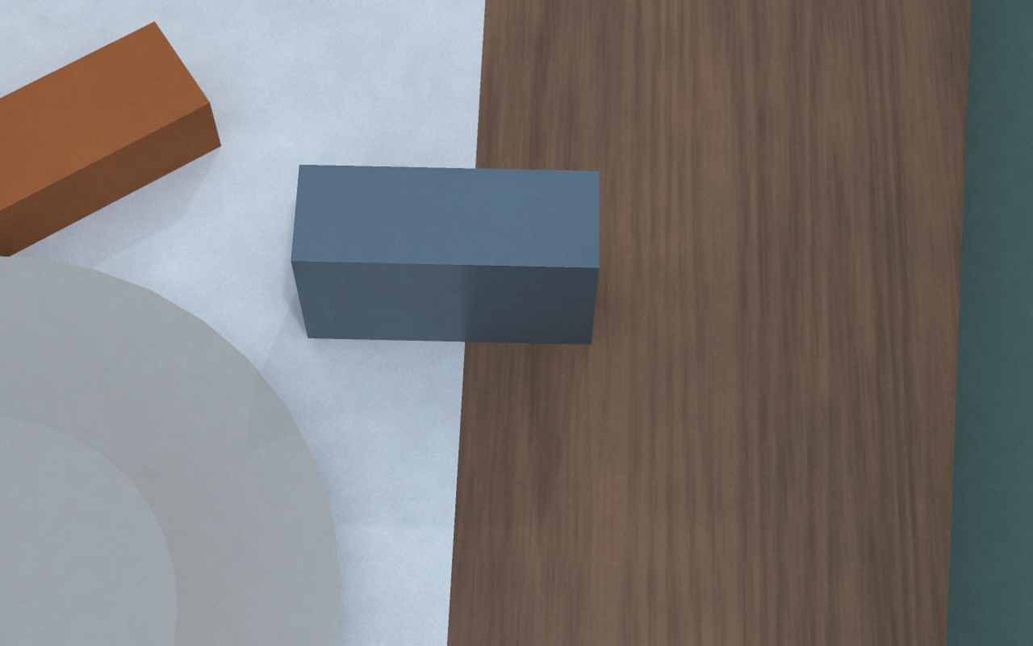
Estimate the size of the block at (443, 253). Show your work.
True span ~ 8.7 cm
Edge pixels: (291, 251), (599, 257)
Apparent span = sqrt((599 - 291)**2 + (257 - 251)**2) = 308 px
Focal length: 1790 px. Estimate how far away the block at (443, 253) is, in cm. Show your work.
Depth = focal length * true span / apparent span = 1790 * 8.7 / 308 = 50.6 cm
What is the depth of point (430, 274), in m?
0.510
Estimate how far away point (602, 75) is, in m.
0.593
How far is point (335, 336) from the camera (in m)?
0.547
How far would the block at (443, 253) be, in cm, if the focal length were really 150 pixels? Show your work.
Depth = focal length * true span / apparent span = 150 * 8.7 / 308 = 4.2 cm
